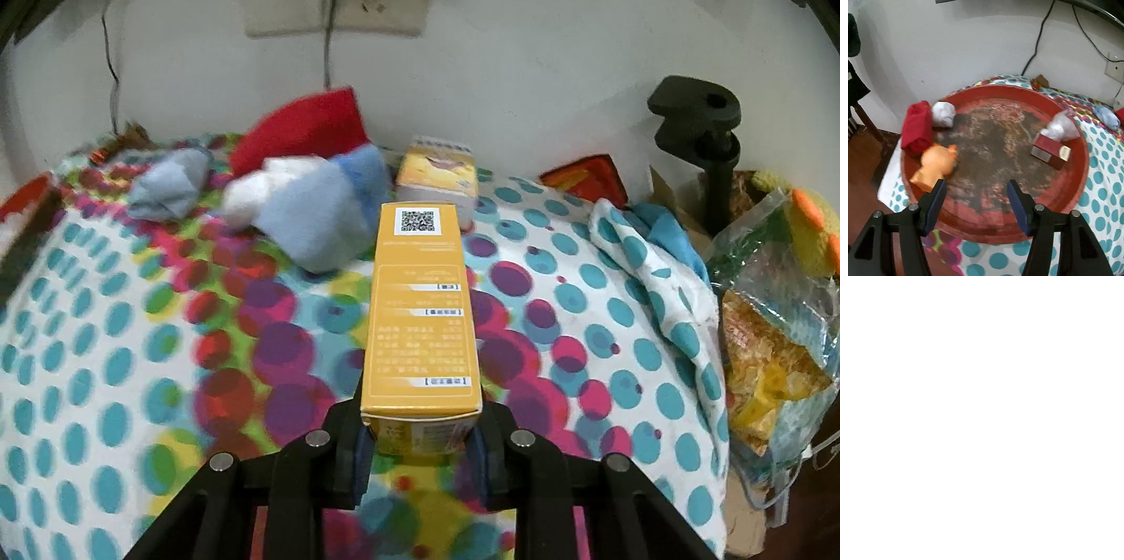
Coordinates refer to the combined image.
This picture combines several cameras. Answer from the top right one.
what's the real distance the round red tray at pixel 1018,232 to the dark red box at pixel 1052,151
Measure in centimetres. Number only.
12.7

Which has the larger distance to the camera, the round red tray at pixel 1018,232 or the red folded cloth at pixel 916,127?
red folded cloth

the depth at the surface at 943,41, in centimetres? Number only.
36.6

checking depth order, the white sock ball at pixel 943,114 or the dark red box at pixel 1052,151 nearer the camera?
dark red box

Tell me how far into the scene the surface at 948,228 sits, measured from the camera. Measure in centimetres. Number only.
11.2

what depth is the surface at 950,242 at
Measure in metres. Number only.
0.126

